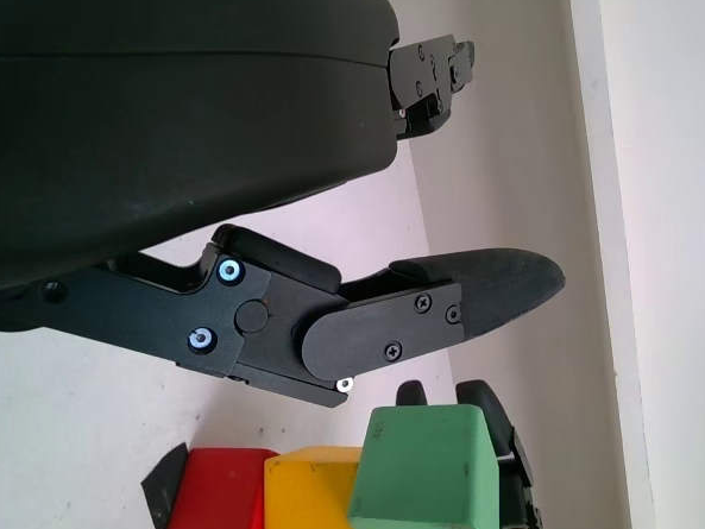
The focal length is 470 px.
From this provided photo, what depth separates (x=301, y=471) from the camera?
18.0 centimetres

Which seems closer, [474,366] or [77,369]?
[77,369]

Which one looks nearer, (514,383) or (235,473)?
(235,473)

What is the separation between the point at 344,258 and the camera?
37.5 cm

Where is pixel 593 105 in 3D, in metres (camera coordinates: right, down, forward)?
(0.243, -0.161, 0.467)

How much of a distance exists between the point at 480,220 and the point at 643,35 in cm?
23.9

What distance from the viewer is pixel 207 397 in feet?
0.720

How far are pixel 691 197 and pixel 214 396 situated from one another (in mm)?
508

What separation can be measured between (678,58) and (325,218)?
0.390 m

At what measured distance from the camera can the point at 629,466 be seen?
0.555 m

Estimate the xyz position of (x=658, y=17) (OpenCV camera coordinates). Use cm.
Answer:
(29.6, -24.0, 44.8)

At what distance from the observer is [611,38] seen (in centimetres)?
46.4

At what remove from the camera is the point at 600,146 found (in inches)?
18.71

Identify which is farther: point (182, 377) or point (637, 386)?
point (637, 386)

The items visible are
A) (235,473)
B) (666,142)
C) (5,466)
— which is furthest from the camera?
(666,142)

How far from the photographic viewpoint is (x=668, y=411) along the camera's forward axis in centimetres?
54.2

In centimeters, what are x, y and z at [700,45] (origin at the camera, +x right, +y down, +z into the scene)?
(33.4, -21.0, 44.4)

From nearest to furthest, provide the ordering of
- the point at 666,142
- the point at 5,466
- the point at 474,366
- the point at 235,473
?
1. the point at 5,466
2. the point at 235,473
3. the point at 666,142
4. the point at 474,366

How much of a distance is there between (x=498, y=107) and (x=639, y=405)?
0.378 meters

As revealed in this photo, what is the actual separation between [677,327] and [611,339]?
73 millimetres

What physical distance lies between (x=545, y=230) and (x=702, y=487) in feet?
1.222

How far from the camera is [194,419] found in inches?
8.33

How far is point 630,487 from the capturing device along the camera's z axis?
0.562 meters
